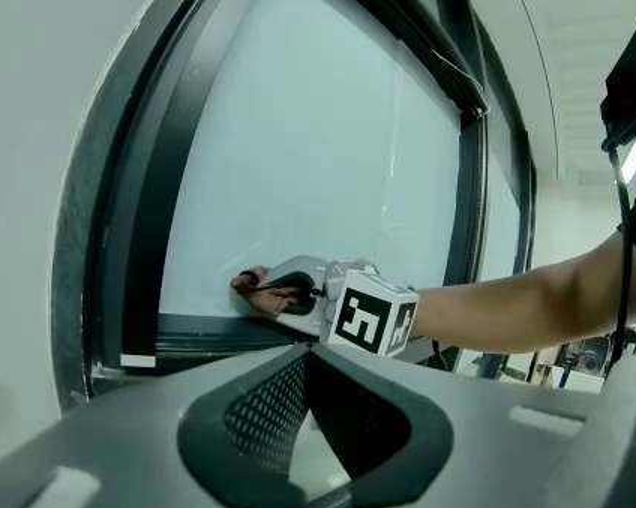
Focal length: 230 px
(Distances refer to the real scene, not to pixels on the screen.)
Input: distance between point (470, 60) and point (269, 44)?
Output: 0.990 m
Input: How far does point (291, 234) lie from the point of view of this shot?
Output: 0.355 m
Input: From where this photo was taken, how far away is point (219, 78)?
Output: 0.247 m
Input: Give the range difference of point (521, 222) relative to point (230, 221).
Output: 1.484 m
Input: Nearer to camera: point (269, 44), or point (470, 60)?
Output: point (269, 44)
